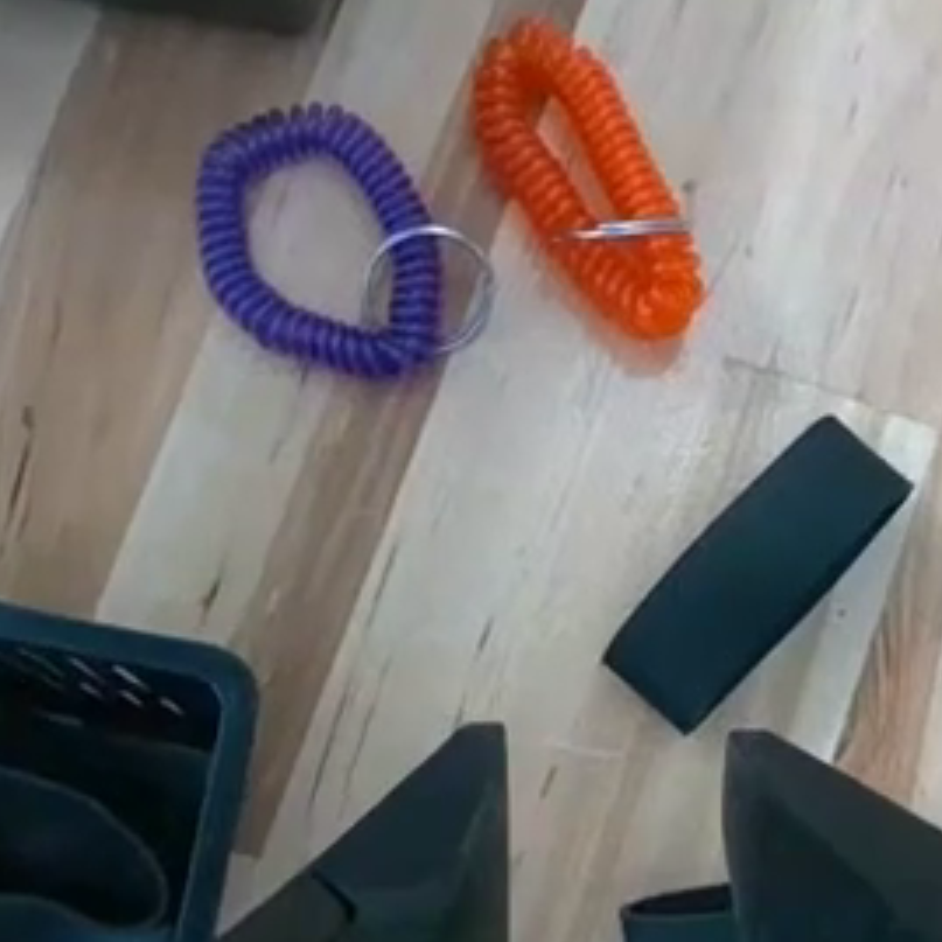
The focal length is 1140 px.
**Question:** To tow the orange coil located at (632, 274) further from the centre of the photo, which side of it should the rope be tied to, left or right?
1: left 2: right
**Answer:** 2

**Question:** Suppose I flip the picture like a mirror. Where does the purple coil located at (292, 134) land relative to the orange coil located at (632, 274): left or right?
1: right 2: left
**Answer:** 1

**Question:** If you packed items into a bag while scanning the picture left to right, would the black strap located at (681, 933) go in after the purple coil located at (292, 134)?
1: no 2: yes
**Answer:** 2

